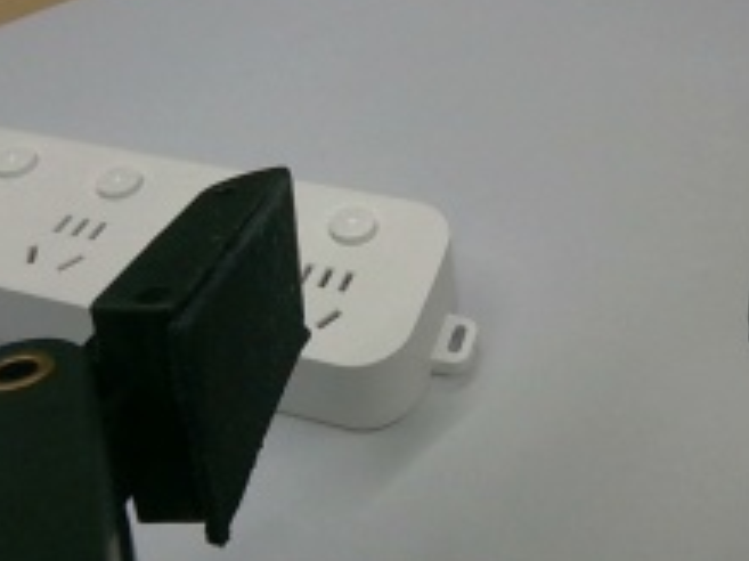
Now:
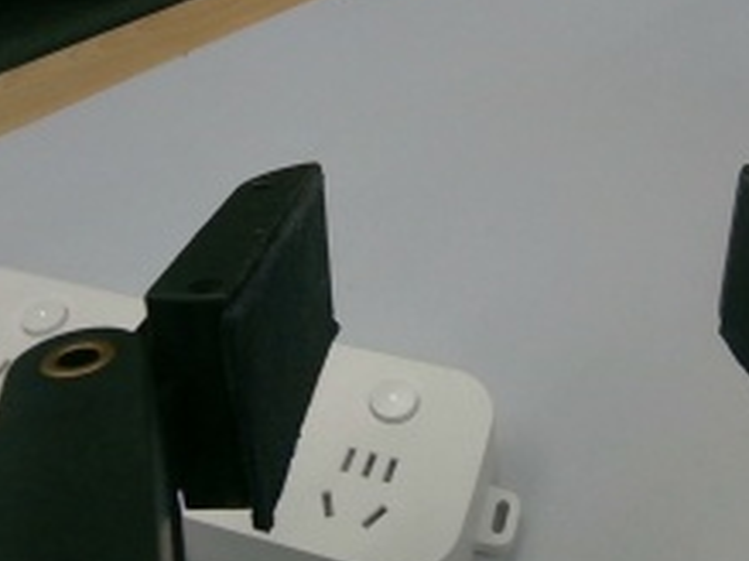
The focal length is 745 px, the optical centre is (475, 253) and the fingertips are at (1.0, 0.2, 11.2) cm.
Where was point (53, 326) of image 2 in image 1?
[21, 170]
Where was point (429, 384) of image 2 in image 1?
[387, 211]
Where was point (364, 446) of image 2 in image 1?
[321, 262]
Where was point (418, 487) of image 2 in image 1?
[373, 295]
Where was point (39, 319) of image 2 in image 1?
[9, 163]
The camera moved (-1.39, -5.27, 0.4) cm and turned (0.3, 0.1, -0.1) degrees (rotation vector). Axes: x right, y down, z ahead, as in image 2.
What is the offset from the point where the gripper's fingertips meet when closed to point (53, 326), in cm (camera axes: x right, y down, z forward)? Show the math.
Match in image 1: (21, 170)
Lens distortion: small
With the camera's turn undone = (21, 170) rotated by (-0.3, -0.1, 0.1) degrees = (20, 173)
Disparity in y = 173 - 326 = -153 px
Pixels from centre = 173 - 253 = -80 px
Depth = (focal length * move down - pixels from centre * move ahead) / disparity = (745 * (-5.27) - (-80) * 0.4) / (-153) = (-3926.15 - (-32)) / (-153) = -3894.15 / (-153) = 25.5 cm
Right of the camera: about -14.6 cm
Down from the camera: about 2.5 cm
From the fingertips = (right, down, depth) - fingertips = (-14.6, 2.5, 25.5) - (1.0, 0.2, 11.2) = (-15.6, 2.3, 14.3) cm
Between the fingers? no
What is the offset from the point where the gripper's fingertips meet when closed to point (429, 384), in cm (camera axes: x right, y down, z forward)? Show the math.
Match in image 1: (387, 211)
Lens distortion: small
With the camera's turn undone = (387, 211) rotated by (-0.3, -0.1, 0.1) degrees = (386, 215)
Disparity in y = 215 - 384 = -169 px
Pixels from centre = 215 - 253 = -38 px
Depth = (focal length * move down - pixels from centre * move ahead) / disparity = (745 * (-5.27) - (-38) * 0.4) / (-169) = (-3926.15 - (-15.2)) / (-169) = -3910.95 / (-169) = 23.1 cm
Right of the camera = (x - centre x) * depth / focal length = (429 - 475) * 23.1 / 745 = -1.4 cm
Down from the camera = (y - centre y) * depth / focal length = (384 - 253) * 23.1 / 745 = 4.1 cm
From the fingertips = (right, down, depth) - fingertips = (-1.4, 4.1, 23.1) - (1.0, 0.2, 11.2) = (-2.4, 3.9, 11.9) cm
Between the fingers? no
